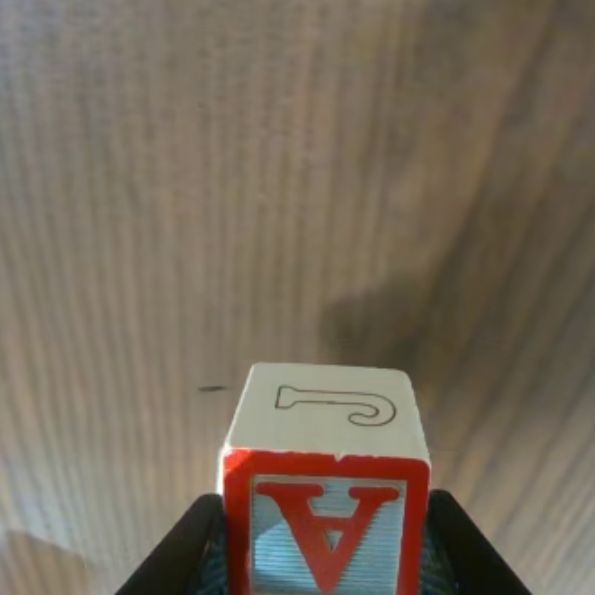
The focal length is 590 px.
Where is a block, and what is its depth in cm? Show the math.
Pixel: (322, 479)
Endpoints: (220, 483), (426, 496)
Size in the image = √((426 - 220)² + (496 - 483)²) = 206 px
Physical size ≈ 3.0 cm
Distance = focal length × physical size / size in the image = 590 × 3.0 / 206 = 8.6 cm
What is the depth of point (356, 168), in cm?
11.3
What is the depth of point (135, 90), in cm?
9.9
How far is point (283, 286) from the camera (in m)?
0.127
